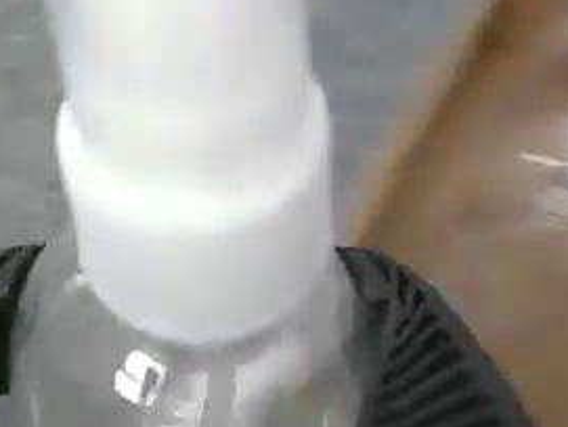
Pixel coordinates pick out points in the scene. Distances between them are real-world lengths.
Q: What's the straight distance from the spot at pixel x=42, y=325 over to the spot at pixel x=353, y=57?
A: Around 287 mm.
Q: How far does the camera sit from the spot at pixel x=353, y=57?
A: Around 384 mm.
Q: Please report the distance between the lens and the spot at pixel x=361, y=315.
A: Around 119 mm.
